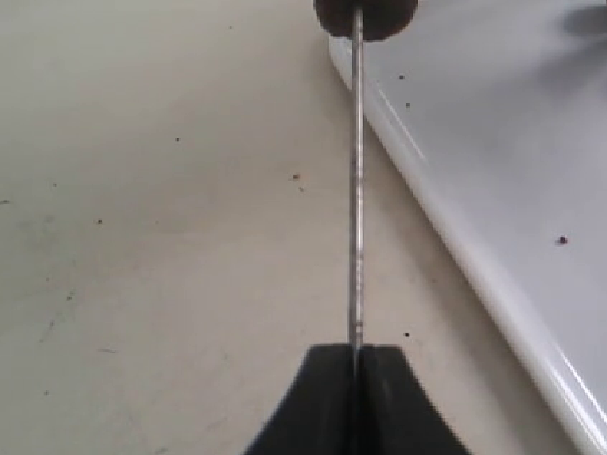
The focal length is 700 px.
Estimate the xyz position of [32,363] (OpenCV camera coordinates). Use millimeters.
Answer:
(-102, 51, 279)

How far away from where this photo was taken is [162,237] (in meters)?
0.30

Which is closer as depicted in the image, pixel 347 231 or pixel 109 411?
pixel 109 411

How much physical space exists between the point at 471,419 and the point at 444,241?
71 mm

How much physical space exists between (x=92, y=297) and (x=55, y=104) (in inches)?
4.27

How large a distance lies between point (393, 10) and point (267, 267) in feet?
0.58

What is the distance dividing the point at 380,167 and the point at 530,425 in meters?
0.12

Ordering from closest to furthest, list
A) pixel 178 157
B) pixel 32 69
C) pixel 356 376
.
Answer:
1. pixel 356 376
2. pixel 178 157
3. pixel 32 69

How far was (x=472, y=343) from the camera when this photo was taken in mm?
265

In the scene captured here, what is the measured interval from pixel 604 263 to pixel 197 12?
236mm

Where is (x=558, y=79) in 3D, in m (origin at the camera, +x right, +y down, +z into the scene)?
(0.120, -0.069, 0.323)

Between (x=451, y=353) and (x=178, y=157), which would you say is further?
(x=178, y=157)

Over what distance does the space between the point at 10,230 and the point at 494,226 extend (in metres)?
0.20

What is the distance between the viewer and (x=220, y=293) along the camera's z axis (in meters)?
0.29

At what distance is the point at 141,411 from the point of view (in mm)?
265

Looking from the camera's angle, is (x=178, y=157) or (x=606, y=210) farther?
(x=178, y=157)

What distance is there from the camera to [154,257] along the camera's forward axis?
0.976 ft

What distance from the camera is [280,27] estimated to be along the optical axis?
0.36 meters

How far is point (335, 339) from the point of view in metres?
0.27

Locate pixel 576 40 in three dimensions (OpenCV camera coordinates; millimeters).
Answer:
(132, -91, 334)

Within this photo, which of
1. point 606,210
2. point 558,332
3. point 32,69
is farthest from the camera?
point 32,69

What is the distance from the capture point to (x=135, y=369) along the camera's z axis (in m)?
0.27

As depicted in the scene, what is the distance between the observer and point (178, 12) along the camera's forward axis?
1.219 ft
